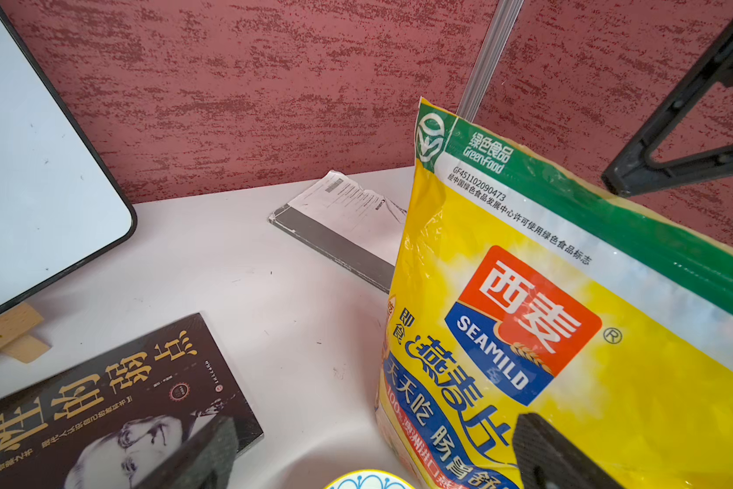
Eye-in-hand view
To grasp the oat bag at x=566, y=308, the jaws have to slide right.
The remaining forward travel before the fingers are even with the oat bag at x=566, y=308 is 2.3 inches.
